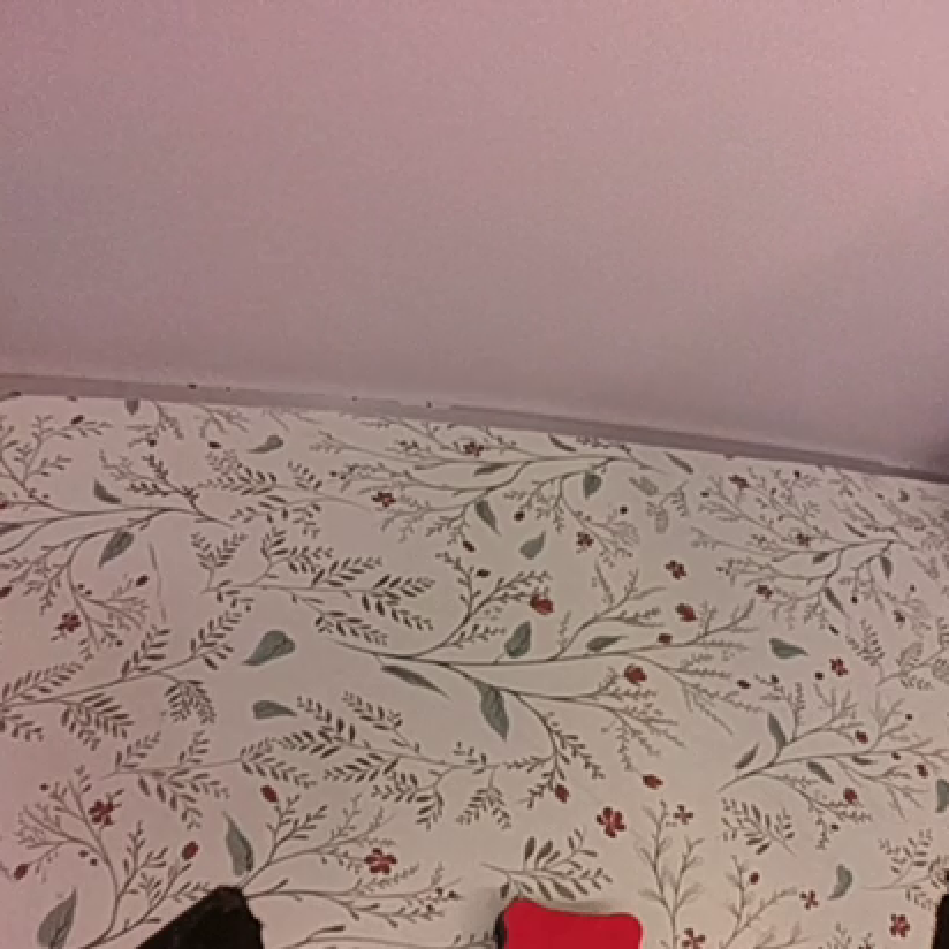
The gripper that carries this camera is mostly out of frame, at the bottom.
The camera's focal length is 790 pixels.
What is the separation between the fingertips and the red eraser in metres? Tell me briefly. My estimate: 0.275 m.
